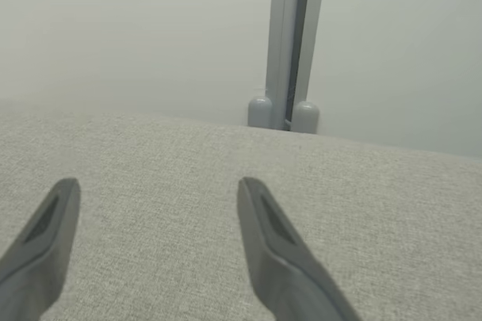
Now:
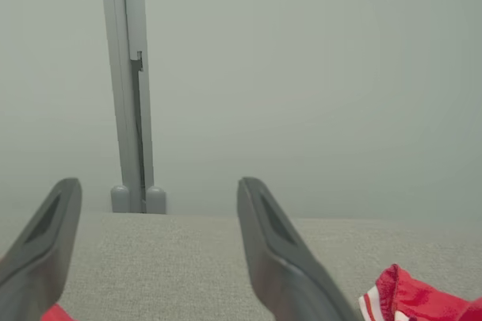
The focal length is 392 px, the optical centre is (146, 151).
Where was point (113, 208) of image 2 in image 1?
[249, 121]
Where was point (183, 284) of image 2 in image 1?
[427, 257]
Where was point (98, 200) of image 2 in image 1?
[231, 113]
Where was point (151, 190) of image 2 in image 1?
[301, 106]
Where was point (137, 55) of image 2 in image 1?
out of view
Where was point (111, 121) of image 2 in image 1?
[263, 11]
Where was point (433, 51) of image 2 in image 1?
out of view
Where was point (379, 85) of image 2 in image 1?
out of view
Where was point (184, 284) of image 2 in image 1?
[428, 257]
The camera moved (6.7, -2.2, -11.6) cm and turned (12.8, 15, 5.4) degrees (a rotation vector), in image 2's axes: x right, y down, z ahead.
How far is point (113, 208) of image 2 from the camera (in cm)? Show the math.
Match in image 1: (249, 121)
Lens distortion: small
With the camera's turn undone = (249, 121) rotated by (-12.8, -15, -5.4) degrees = (145, 204)
Shift in x = 145 - 113 = 32 px
Pixels from centre = 145 - 146 = -1 px
Depth = (focal length × move right - pixels from centre × move ahead) / shift = (392 × 6.7 - (-1) × (-11.6)) / 32 = (2626.4 - 11.6) / 32 = 2614.8 / 32 = 81.7 cm
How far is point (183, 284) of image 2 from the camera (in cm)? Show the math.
Match in image 1: (427, 257)
Lens distortion: too large to triangulate
Depth by eye ≈ 33.1 cm
